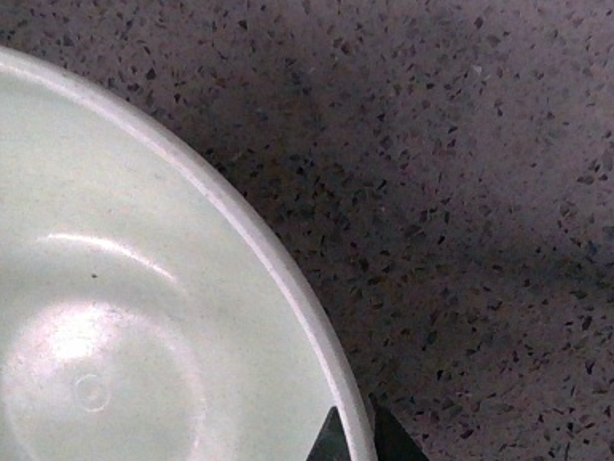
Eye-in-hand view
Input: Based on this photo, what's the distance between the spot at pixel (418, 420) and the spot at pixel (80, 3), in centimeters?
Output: 13.5 centimeters
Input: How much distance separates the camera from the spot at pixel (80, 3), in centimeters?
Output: 16.9 centimeters
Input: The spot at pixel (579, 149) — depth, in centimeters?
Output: 14.3 centimeters
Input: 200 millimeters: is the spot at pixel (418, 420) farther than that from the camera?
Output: no
